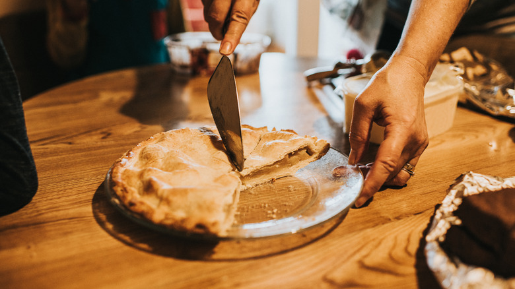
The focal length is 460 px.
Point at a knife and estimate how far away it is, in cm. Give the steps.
Location: (226, 109)
Edges: (222, 57), (239, 170)
Size in pixels = √((239 − 222)² + (170 − 57)²) = 114 px
Actual size ≈ 12.4 cm
Distance = focal length × actual size / size in pixels = 460 × 12.4 / 114 = 50.0 cm
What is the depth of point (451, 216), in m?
0.39
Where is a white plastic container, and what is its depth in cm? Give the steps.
Location: (433, 100)
Edges: (344, 104), (458, 96)
Size in pixels = √((458 − 344)² + (104 − 96)²) = 114 px
Actual size ≈ 14.6 cm
Distance = focal length × actual size / size in pixels = 460 × 14.6 / 114 = 58.9 cm
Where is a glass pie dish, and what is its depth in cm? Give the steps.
Location: (279, 202)
Edges: (125, 216), (360, 188)
Size in pixels = √((360 − 125)² + (216 − 188)²) = 237 px
Actual size ≈ 22.2 cm
Distance = focal length × actual size / size in pixels = 460 × 22.2 / 237 = 43.1 cm
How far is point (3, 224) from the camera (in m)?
0.42
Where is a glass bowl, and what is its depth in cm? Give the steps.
Location: (209, 55)
Edges: (168, 53), (263, 51)
Size in pixels = √((263 − 168)² + (53 − 51)²) = 95 px
Actual size ≈ 17.7 cm
Distance = focal length × actual size / size in pixels = 460 × 17.7 / 95 = 85.7 cm
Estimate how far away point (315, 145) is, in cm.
50.4
